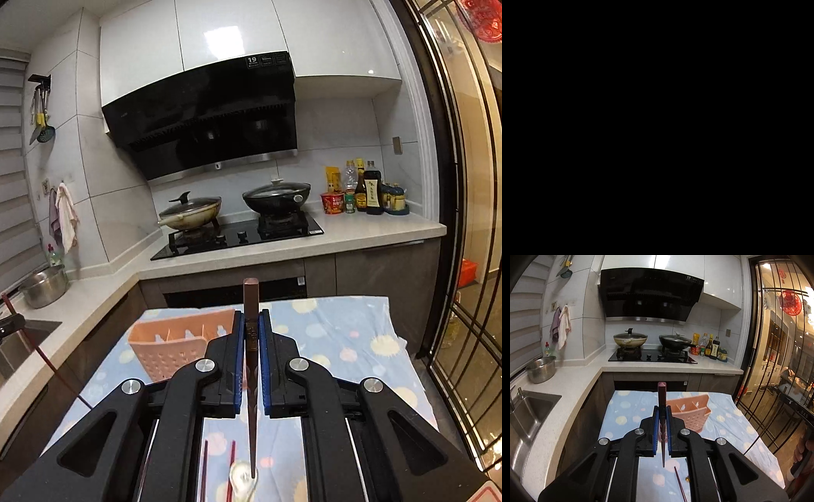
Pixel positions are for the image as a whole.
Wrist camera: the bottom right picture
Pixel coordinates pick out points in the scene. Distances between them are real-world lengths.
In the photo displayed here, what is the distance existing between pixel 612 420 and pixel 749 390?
267.6 cm

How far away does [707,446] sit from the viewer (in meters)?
0.07

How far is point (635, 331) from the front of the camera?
1.23 m

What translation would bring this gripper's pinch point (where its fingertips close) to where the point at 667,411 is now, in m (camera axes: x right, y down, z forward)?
(0.005, -0.003, -0.021)

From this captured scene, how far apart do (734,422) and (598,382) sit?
84.8 centimetres

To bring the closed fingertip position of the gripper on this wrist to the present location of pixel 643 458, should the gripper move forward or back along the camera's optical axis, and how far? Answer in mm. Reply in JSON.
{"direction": "forward", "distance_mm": 163}

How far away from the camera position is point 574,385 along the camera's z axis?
1.629 ft

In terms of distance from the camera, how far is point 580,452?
0.35m

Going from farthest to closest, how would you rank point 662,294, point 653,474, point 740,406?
point 740,406
point 662,294
point 653,474

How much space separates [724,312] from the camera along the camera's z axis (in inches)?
47.98

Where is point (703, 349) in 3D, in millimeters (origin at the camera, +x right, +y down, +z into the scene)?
(483, -337, 1295)

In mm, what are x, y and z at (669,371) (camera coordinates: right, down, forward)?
(50, -50, 870)

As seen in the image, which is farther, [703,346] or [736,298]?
[703,346]

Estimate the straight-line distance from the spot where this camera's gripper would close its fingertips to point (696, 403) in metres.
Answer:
0.31

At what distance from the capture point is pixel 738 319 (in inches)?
39.35

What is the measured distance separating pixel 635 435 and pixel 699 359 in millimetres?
1174

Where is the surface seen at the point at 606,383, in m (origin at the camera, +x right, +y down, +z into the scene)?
(-0.433, 0.039, 0.828)

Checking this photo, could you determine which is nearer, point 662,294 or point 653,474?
point 653,474

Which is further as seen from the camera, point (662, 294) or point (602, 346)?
point (602, 346)

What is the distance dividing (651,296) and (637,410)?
958 millimetres

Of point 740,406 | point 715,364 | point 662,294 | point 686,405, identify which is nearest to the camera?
point 686,405

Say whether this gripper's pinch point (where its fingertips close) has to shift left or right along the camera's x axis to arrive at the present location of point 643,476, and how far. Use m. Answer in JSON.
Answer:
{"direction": "left", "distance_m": 0.053}

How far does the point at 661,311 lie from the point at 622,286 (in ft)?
1.64

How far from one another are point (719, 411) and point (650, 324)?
112.4 cm

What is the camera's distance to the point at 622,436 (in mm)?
360

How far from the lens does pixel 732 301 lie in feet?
2.82

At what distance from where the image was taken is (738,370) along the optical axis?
102.7 centimetres
